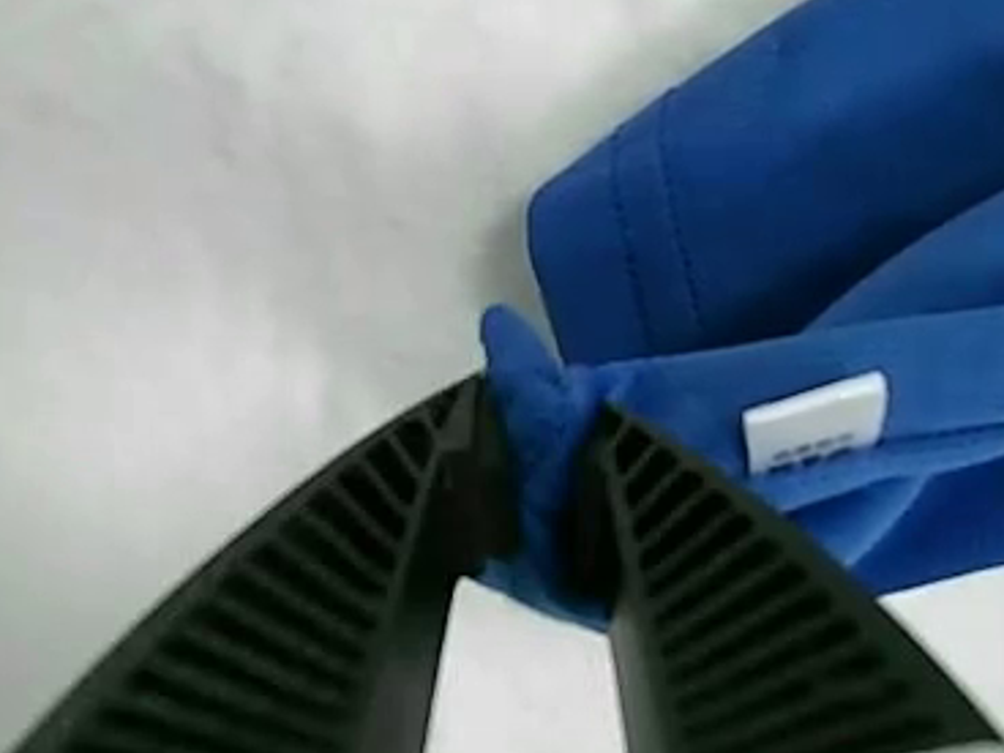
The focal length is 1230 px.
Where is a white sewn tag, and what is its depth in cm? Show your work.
Location: (814, 421)
Edges: (746, 442), (889, 404)
Size in the image = sqrt((889 - 746)^2 + (442 - 404)^2) = 148 px
True size: about 1.7 cm
Distance from the camera = focal length * true size / size in the image = 1230 * 1.7 / 148 = 14.1 cm
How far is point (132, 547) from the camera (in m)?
0.19
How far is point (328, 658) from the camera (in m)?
0.09
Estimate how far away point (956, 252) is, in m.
0.15
